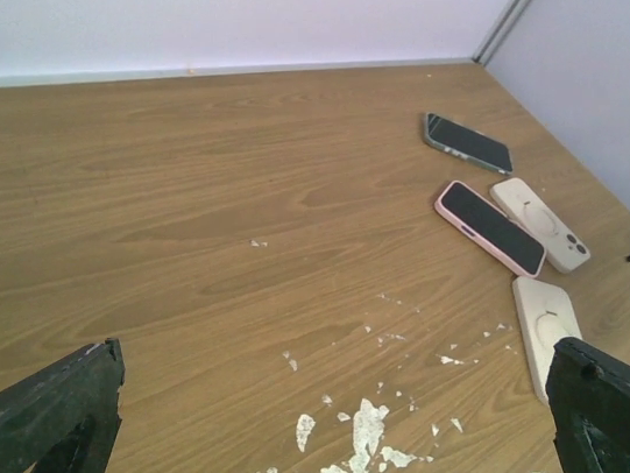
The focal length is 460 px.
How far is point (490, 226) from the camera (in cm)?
58.0
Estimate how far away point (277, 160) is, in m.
0.54
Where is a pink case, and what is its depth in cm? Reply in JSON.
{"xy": [482, 241], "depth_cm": 56.1}
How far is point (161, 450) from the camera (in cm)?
31.3
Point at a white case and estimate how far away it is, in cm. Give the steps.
Pixel: (512, 195)
Edge pixels: (500, 183), (578, 265)
Size in pixels = √((578 − 500)² + (265 − 183)²) = 113 px
True size ≈ 14.8 cm
Distance from the camera = focal length × true size / size in pixels = 460 × 14.8 / 113 = 60.2 cm
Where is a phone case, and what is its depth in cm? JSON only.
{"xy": [436, 145], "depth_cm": 66.4}
